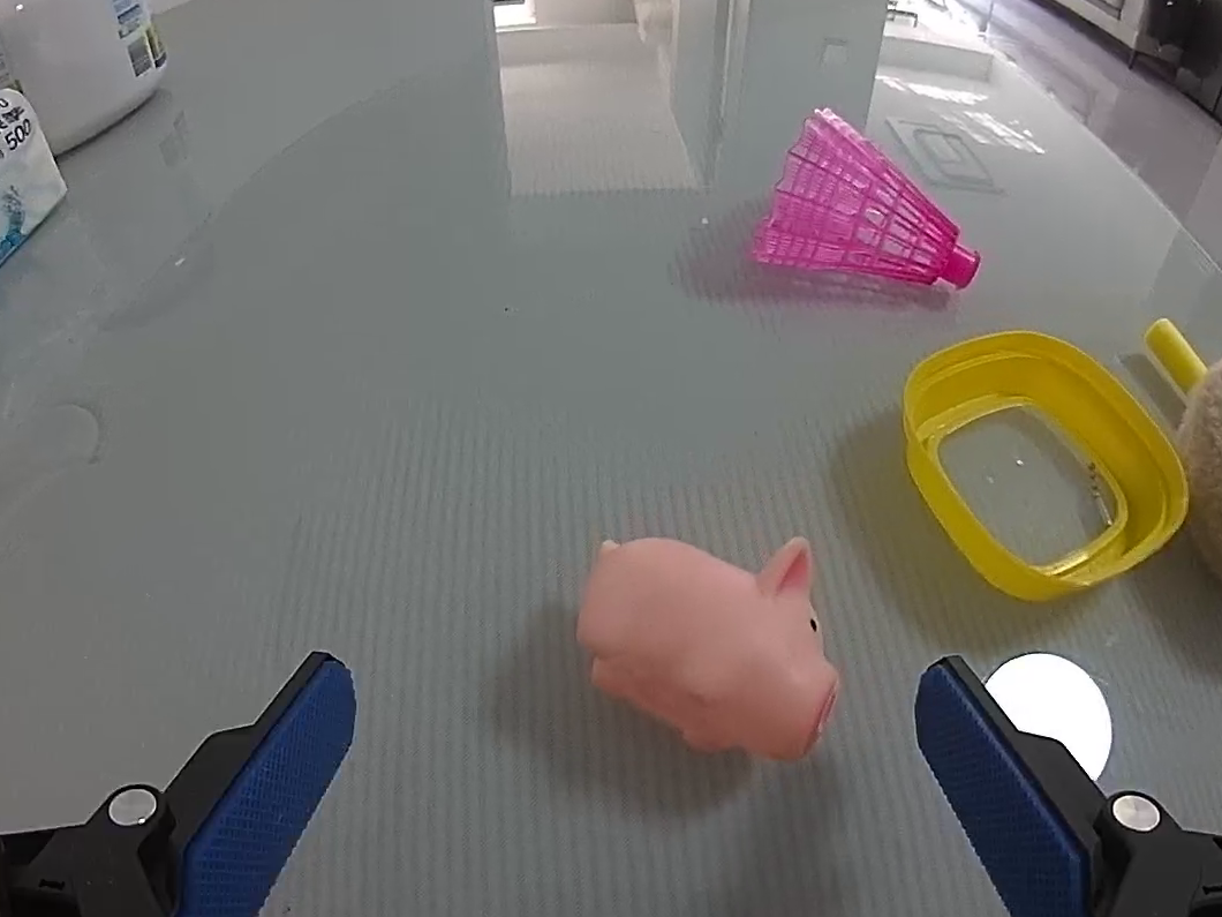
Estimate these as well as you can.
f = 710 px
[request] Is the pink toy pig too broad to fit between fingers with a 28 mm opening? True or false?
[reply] True
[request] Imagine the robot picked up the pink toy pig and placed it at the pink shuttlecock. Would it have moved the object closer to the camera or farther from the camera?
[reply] farther
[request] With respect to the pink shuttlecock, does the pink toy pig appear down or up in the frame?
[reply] down
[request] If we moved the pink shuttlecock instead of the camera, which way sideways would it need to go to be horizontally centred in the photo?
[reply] left
